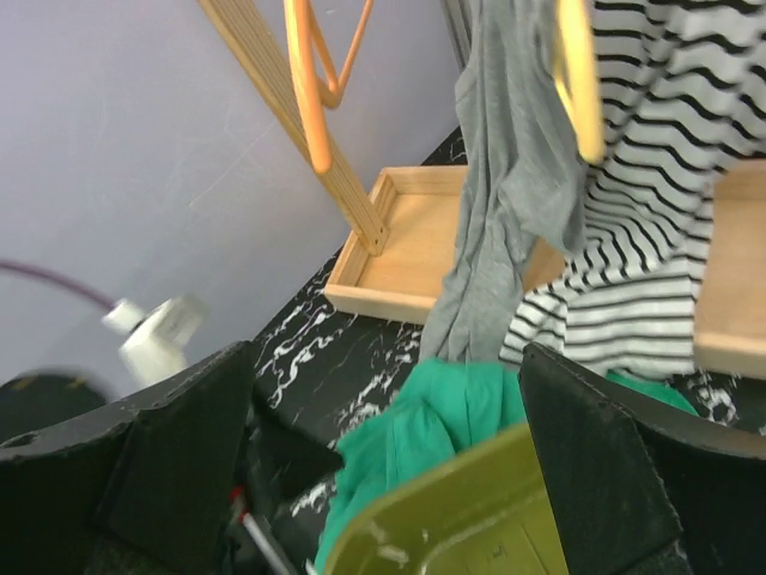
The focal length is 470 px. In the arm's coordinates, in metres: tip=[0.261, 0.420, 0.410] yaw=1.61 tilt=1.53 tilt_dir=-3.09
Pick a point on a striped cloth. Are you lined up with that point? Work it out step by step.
Striped cloth: pixel (682, 72)
Going straight down, the gripper lands at: (543, 545)
Offset right in the image ~ 0.155 m
Offset up in the image ~ 0.179 m
Image right, in the arm's axes = (cos(yaw), sin(yaw)) = (cos(1.61), sin(1.61)) = (-0.039, 0.999)
Image up, in the arm's axes = (-sin(yaw), cos(yaw)) = (-0.999, -0.039)
Move = offset right * image right + offset up * image up = 0.155 * (-0.039, 0.999) + 0.179 * (-0.999, -0.039) = (-0.185, 0.148) m
Target = tip + move = (0.261, 0.420) + (-0.185, 0.148) = (0.076, 0.568) m
Distance to move = sqrt((-0.185)**2 + 0.148**2) = 0.237 m
Lined up (within 0.02 m)? 0.237 >= 0.02, so no
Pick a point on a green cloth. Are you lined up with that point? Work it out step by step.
Green cloth: pixel (450, 406)
Going straight down, the gripper lands at: (543, 545)
Offset right in the image ~ -0.058 m
Offset up in the image ~ 0.118 m
Image right, in the arm's axes = (cos(yaw), sin(yaw)) = (cos(1.61), sin(1.61)) = (-0.039, 0.999)
Image up, in the arm's axes = (-sin(yaw), cos(yaw)) = (-0.999, -0.039)
Move = offset right * image right + offset up * image up = -0.058 * (-0.039, 0.999) + 0.118 * (-0.999, -0.039) = (-0.116, -0.063) m
Target = tip + move = (0.261, 0.420) + (-0.116, -0.063) = (0.145, 0.357) m
Distance to move = sqrt((-0.116)**2 + (-0.063)**2) = 0.132 m
Lined up (within 0.02 m)? 0.132 >= 0.02, so no
